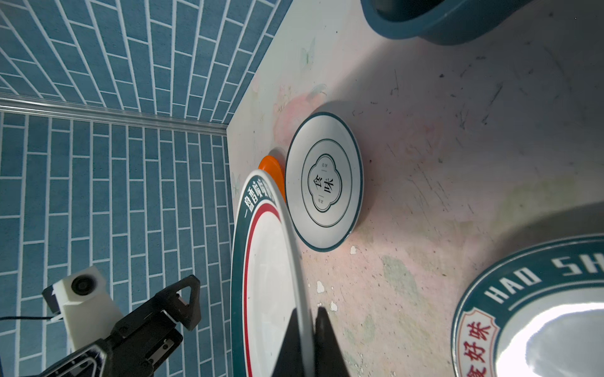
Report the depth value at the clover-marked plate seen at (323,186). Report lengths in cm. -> about 30.9 cm
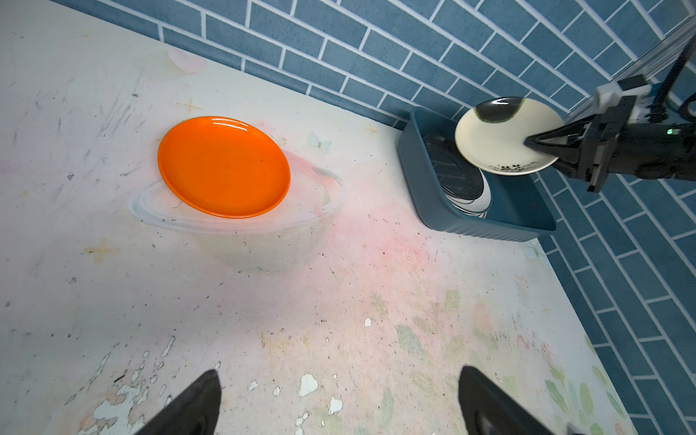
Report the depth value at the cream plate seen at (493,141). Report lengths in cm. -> about 40.4 cm
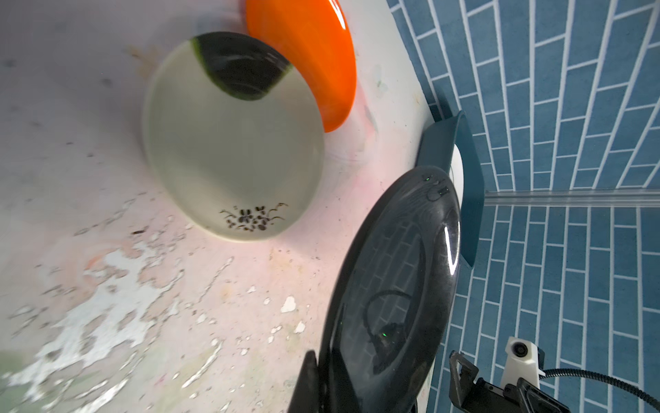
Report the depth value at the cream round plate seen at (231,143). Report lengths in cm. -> about 20.4 cm
